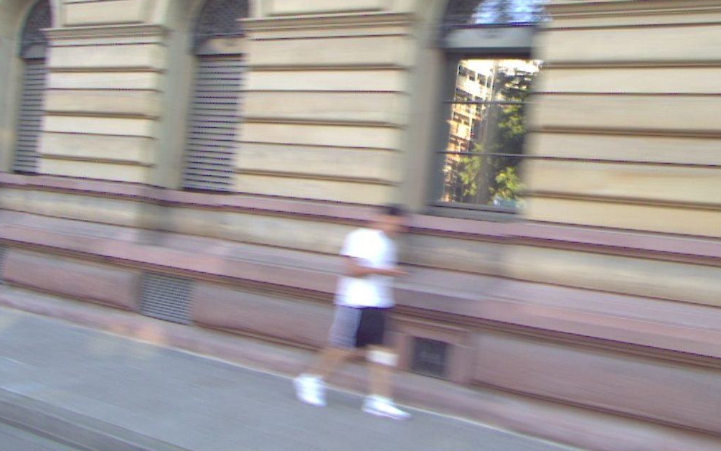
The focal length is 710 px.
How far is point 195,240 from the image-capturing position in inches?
346

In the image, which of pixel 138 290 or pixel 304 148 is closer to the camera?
pixel 304 148

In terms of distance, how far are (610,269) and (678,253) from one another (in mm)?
548

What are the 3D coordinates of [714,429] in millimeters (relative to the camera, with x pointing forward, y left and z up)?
(4863, -2621, -1448)

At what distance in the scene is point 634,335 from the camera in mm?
5213

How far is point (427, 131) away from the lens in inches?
282

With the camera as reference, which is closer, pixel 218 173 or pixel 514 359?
pixel 514 359

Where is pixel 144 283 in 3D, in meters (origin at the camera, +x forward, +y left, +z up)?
(8.61, 2.46, -0.66)

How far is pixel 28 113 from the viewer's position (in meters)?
11.1

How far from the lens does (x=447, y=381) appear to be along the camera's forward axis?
633 centimetres

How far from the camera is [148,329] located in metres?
8.29

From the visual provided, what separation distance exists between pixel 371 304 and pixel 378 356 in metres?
0.42

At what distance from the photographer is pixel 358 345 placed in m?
6.05

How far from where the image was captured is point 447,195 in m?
7.81

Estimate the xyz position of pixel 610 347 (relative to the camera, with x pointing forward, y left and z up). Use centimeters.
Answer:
(543, -200, -93)

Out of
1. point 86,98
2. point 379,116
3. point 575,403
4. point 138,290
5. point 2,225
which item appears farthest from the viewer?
point 2,225

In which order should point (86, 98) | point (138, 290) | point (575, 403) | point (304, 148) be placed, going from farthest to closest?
point (86, 98) > point (138, 290) > point (304, 148) > point (575, 403)

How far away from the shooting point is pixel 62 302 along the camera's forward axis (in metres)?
9.34

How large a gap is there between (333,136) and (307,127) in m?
0.39

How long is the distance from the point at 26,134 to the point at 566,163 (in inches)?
327

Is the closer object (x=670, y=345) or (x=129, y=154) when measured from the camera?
(x=670, y=345)

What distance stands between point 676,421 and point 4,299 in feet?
27.7

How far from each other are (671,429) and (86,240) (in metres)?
6.96
